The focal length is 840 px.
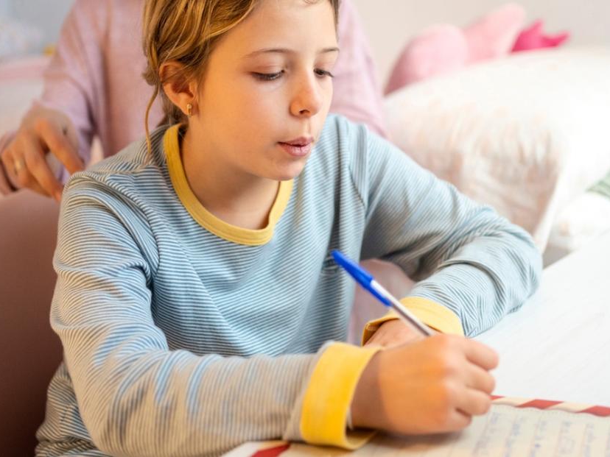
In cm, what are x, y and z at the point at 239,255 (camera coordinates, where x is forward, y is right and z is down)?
(80, -6, 3)

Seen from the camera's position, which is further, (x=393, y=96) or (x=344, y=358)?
(x=393, y=96)

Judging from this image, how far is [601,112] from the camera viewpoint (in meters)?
1.12

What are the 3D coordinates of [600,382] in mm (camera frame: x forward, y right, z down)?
(614, 216, 113)

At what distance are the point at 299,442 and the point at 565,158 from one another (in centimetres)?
65

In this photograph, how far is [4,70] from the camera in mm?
2472

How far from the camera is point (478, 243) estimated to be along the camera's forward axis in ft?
2.79

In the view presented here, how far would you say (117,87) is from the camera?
118 centimetres

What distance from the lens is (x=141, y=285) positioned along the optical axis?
691 mm

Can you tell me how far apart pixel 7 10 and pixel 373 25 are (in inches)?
62.1

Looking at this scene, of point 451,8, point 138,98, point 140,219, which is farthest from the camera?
point 451,8

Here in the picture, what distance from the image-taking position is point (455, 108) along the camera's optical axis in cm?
118

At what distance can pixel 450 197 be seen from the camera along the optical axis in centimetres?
91

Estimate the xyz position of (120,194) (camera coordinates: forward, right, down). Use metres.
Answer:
(0.73, -0.16, -0.03)

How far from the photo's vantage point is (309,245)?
0.87 metres

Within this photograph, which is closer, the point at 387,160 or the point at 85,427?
the point at 85,427

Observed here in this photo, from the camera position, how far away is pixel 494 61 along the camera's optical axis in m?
1.44

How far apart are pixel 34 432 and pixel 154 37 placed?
45cm

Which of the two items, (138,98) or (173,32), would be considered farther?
(138,98)

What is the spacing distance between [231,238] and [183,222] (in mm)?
50

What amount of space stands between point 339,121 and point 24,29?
212cm

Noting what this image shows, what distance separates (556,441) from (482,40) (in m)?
1.23

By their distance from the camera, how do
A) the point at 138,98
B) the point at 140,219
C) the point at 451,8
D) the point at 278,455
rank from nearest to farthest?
the point at 278,455
the point at 140,219
the point at 138,98
the point at 451,8
